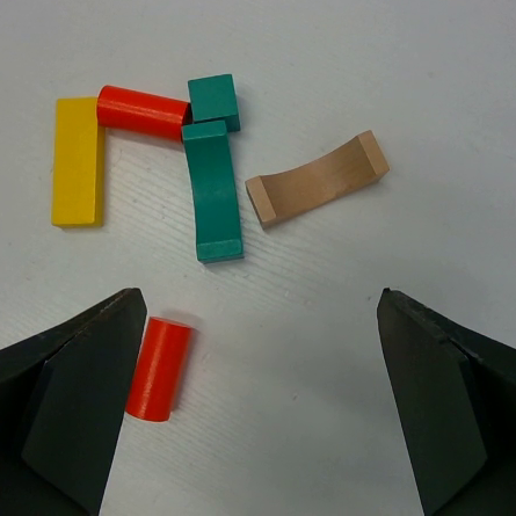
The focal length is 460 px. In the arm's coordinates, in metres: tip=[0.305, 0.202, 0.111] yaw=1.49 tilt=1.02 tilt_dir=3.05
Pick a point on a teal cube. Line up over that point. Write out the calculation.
Teal cube: pixel (211, 93)
Where the gripper would land: (261, 304)
Gap right in the image ≈ -0.026 m
Gap up in the image ≈ 0.114 m
Image right, in the arm's axes = (cos(yaw), sin(yaw)) = (cos(1.49), sin(1.49)) = (0.081, 0.997)
Image up, in the arm's axes = (-sin(yaw), cos(yaw)) = (-0.997, 0.081)
Move = gap right * image right + gap up * image up = -0.026 * (0.081, 0.997) + 0.114 * (-0.997, 0.081) = (-0.116, -0.017) m
Goal = tip + move = (0.305, 0.202) + (-0.116, -0.017) = (0.189, 0.185) m
Distance to move = sqrt((-0.116)^2 + (-0.017)^2) = 0.117 m
Already lined up (within 0.02 m)? 0.117 >= 0.02, so no
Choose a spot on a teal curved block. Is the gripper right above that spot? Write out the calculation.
Teal curved block: pixel (219, 242)
Where the gripper would land: (261, 304)
Gap right in the image ≈ -0.022 m
Gap up in the image ≈ 0.031 m
Image right, in the arm's axes = (cos(yaw), sin(yaw)) = (cos(1.49), sin(1.49)) = (0.081, 0.997)
Image up, in the arm's axes = (-sin(yaw), cos(yaw)) = (-0.997, 0.081)
Move = gap right * image right + gap up * image up = -0.022 * (0.081, 0.997) + 0.031 * (-0.997, 0.081) = (-0.033, -0.019) m
Goal = tip + move = (0.305, 0.202) + (-0.033, -0.019) = (0.272, 0.183) m
Distance to move = sqrt((-0.033)^2 + (-0.019)^2) = 0.038 m
Lined up (within 0.02 m)? 0.038 >= 0.02, so no
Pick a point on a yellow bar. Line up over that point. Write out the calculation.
Yellow bar: pixel (80, 138)
Where the gripper would land: (261, 304)
Gap right in the image ≈ -0.102 m
Gap up in the image ≈ 0.093 m
Image right, in the arm's axes = (cos(yaw), sin(yaw)) = (cos(1.49), sin(1.49)) = (0.081, 0.997)
Image up, in the arm's axes = (-sin(yaw), cos(yaw)) = (-0.997, 0.081)
Move = gap right * image right + gap up * image up = -0.102 * (0.081, 0.997) + 0.093 * (-0.997, 0.081) = (-0.101, -0.094) m
Goal = tip + move = (0.305, 0.202) + (-0.101, -0.094) = (0.204, 0.108) m
Distance to move = sqrt((-0.101)^2 + (-0.094)^2) = 0.138 m
Already lined up (within 0.02 m)? 0.138 >= 0.02, so no
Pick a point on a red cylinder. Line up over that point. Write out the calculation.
Red cylinder: pixel (124, 109)
Where the gripper would land: (261, 304)
Gap right in the image ≈ -0.074 m
Gap up in the image ≈ 0.106 m
Image right, in the arm's axes = (cos(yaw), sin(yaw)) = (cos(1.49), sin(1.49)) = (0.081, 0.997)
Image up, in the arm's axes = (-sin(yaw), cos(yaw)) = (-0.997, 0.081)
Move = gap right * image right + gap up * image up = -0.074 * (0.081, 0.997) + 0.106 * (-0.997, 0.081) = (-0.112, -0.065) m
Goal = tip + move = (0.305, 0.202) + (-0.112, -0.065) = (0.193, 0.137) m
Distance to move = sqrt((-0.112)^2 + (-0.065)^2) = 0.129 m
Already lined up (within 0.02 m)? 0.129 >= 0.02, so no
